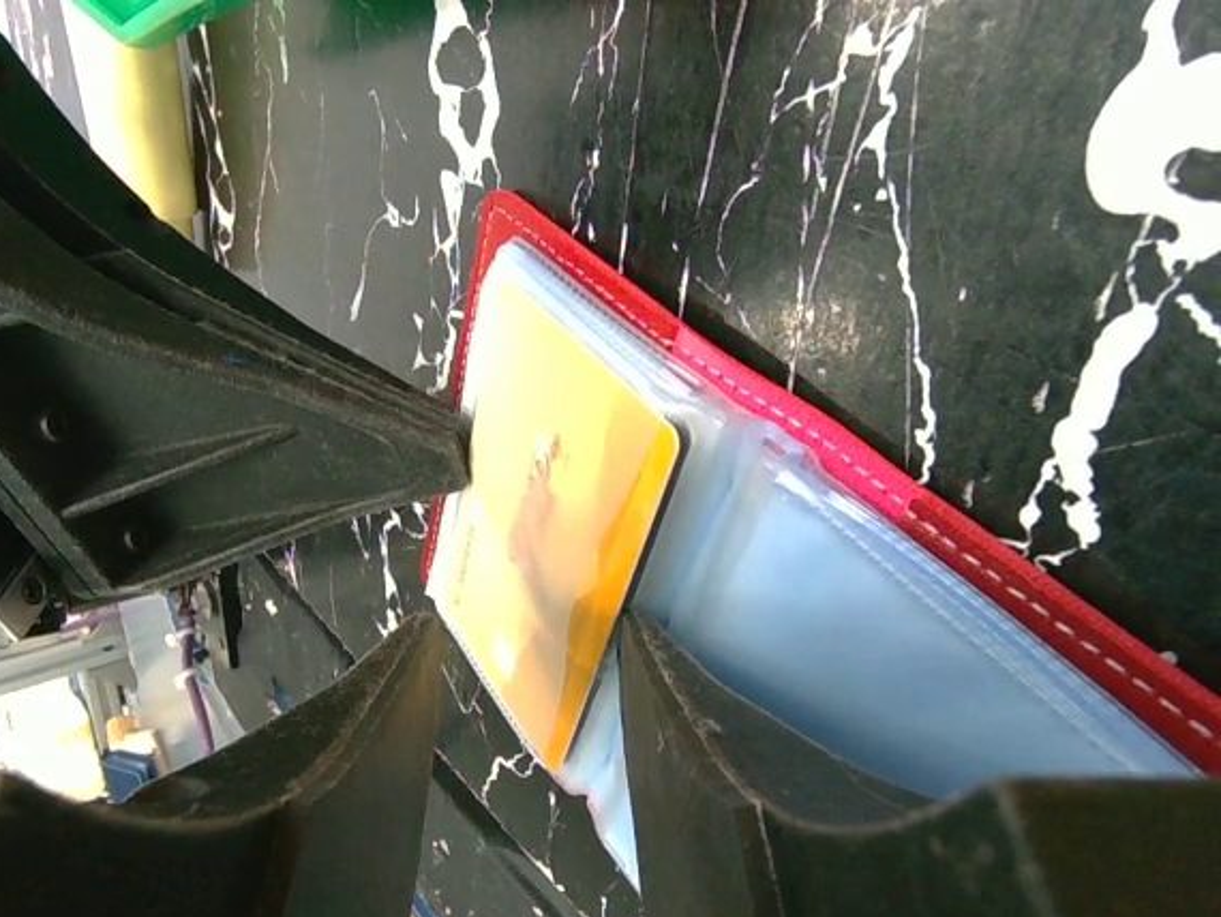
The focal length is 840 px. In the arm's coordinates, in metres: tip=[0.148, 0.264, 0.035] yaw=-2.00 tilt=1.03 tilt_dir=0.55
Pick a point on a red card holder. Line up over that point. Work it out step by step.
Red card holder: pixel (1151, 686)
Going straight down, the gripper lands at: (571, 620)
Gap right in the picture: about 0.085 m
Gap up in the picture: about 0.024 m (measured parallel to the ground, though from here the point appears below the landing spot)
Picture right, in the arm's axes = (cos(yaw), sin(yaw)) = (cos(-2.00), sin(-2.00)) = (-0.416, -0.909)
Picture up, in the arm's axes = (-sin(yaw), cos(yaw)) = (0.909, -0.416)
Move = gap right * picture right + gap up * picture up = 0.085 * (-0.416, -0.909) + 0.024 * (0.909, -0.416) = (-0.014, -0.087) m
New position = tip + move = (0.148, 0.264) + (-0.014, -0.087) = (0.134, 0.177) m
Distance to move = sqrt((-0.014)^2 + (-0.087)^2) = 0.088 m
Lined up before the move (within 0.02 m)? 0.088 >= 0.02, so no
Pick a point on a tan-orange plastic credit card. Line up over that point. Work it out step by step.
Tan-orange plastic credit card: pixel (547, 530)
Going straight down, the gripper lands at: (571, 620)
Gap right in the picture: about -0.008 m
Gap up in the picture: about 0.015 m
Picture right, in the arm's axes = (cos(yaw), sin(yaw)) = (cos(-2.00), sin(-2.00)) = (-0.416, -0.909)
Picture up, in the arm's axes = (-sin(yaw), cos(yaw)) = (0.909, -0.416)
Move = gap right * picture right + gap up * picture up = -0.008 * (-0.416, -0.909) + 0.015 * (0.909, -0.416) = (0.017, 0.001) m
New position = tip + move = (0.148, 0.264) + (0.017, 0.001) = (0.165, 0.265) m
Distance to move = sqrt(0.017^2 + 0.001^2) = 0.017 m
Lined up before the move (within 0.02 m)? 0.017 < 0.02, so yes
